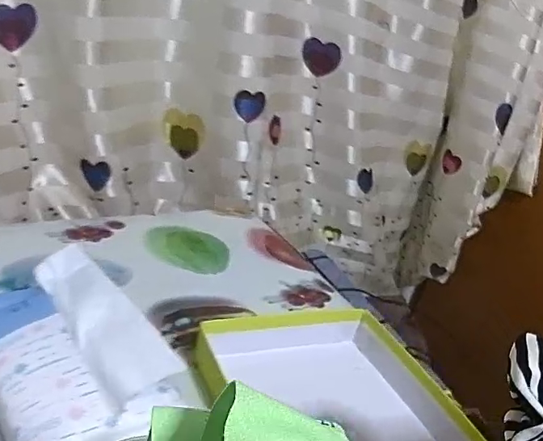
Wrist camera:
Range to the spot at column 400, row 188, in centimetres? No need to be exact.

97 cm

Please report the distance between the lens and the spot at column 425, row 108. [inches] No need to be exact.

36 in

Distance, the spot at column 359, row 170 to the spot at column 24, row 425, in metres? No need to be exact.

0.76 m

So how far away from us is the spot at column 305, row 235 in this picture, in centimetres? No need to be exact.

92 cm

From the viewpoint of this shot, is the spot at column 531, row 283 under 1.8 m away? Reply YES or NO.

YES

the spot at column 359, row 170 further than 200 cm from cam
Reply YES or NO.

NO

